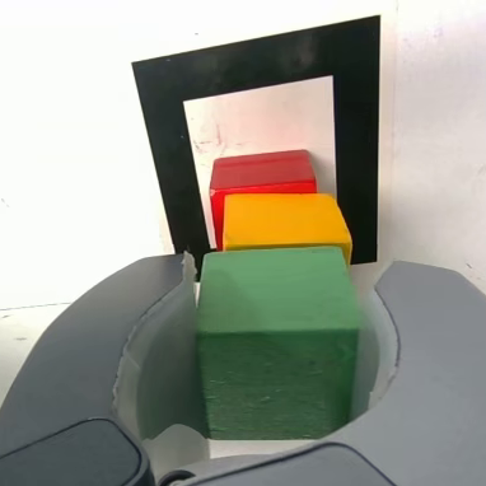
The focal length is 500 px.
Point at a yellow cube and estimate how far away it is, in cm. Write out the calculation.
Position in the image: (260, 222)
Edge pixels: (226, 216), (347, 230)
Apparent size = √((347 - 226)² + (230 - 216)²) = 122 px
Actual size ≈ 4.1 cm
Depth = focal length × actual size / apparent size = 500 × 4.1 / 122 = 16.8 cm
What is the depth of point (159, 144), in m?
0.218
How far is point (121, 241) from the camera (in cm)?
24.7
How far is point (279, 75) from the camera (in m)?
0.199
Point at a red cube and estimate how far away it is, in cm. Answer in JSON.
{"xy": [269, 172], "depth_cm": 19.6}
